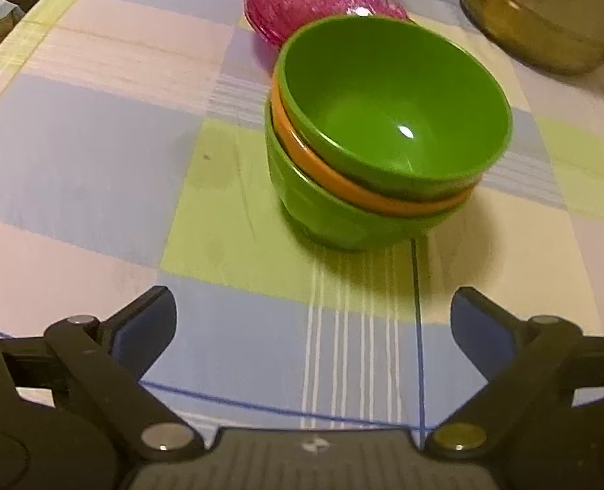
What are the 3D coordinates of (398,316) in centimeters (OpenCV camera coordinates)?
(6.4, 4.9, 33.1)

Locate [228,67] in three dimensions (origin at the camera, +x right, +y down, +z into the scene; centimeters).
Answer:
(-6.9, -16.0, 43.2)

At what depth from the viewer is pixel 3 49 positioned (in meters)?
0.37

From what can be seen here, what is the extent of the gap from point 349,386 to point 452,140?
0.18 metres

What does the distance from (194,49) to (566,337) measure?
42.9cm

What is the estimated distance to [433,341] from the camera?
0.33 meters

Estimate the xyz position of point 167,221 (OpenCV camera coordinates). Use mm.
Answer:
(-90, -14, 327)

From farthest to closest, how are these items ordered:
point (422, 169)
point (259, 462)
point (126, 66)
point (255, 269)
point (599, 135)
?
point (599, 135)
point (126, 66)
point (422, 169)
point (255, 269)
point (259, 462)

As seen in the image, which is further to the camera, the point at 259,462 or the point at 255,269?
the point at 255,269

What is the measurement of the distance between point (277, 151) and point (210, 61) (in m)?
0.20

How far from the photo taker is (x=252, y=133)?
394 mm

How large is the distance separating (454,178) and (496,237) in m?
0.16

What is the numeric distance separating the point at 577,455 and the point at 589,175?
0.51 m

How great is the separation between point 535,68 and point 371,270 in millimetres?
433

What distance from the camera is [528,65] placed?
586 mm

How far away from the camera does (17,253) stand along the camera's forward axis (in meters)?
0.28

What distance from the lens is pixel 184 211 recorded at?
0.34m

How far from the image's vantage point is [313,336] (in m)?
0.31

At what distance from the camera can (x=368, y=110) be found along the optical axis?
366mm

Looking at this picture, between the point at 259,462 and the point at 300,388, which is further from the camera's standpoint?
the point at 300,388

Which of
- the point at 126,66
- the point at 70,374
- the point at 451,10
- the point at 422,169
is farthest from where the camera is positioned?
the point at 451,10

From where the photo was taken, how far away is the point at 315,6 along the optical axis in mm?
488

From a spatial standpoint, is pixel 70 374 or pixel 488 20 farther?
pixel 488 20
